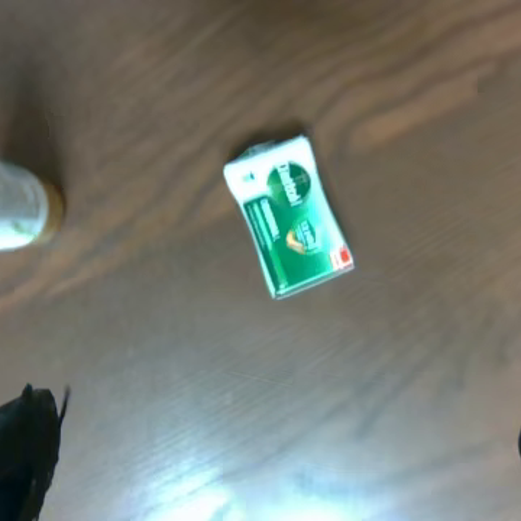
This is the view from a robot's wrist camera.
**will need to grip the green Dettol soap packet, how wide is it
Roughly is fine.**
49 mm

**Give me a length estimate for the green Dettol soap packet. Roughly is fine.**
91 mm

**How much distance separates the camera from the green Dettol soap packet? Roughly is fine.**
283 mm

